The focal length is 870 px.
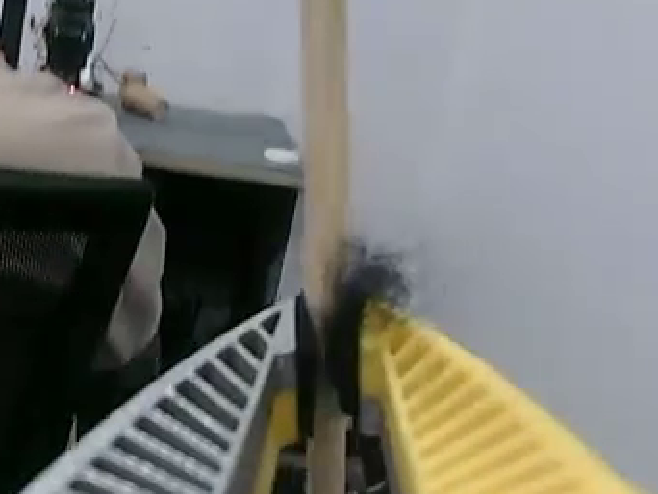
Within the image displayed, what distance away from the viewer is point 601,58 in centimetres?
131.4

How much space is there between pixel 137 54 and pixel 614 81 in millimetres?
1111

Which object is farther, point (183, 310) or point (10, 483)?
point (183, 310)

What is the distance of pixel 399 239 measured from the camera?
1932 mm

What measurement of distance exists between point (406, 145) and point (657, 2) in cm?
77.5

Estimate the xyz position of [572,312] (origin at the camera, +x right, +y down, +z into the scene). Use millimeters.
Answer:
(366, 98, 1315)

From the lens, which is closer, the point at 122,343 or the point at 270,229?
the point at 122,343

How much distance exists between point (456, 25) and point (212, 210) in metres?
0.651

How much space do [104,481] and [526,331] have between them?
138.9cm

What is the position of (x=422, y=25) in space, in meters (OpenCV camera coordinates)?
(0.203, -0.481, 1.857)

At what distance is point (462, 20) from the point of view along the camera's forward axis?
179.9cm

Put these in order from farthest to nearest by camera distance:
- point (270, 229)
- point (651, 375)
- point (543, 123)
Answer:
point (270, 229) > point (543, 123) > point (651, 375)

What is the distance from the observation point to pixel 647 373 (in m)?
1.140

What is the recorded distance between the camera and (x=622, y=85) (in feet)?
4.123

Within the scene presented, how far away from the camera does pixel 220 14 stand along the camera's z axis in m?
1.941

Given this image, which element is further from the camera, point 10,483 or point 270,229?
point 270,229

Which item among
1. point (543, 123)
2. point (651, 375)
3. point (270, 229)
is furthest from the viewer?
point (270, 229)

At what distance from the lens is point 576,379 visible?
1.288 meters

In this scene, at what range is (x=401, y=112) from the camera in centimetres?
190.2

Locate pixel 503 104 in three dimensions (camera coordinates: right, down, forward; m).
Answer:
(0.322, -0.262, 1.587)

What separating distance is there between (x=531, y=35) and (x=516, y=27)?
0.059m

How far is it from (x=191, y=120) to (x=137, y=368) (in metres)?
1.160

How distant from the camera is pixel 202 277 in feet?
6.178
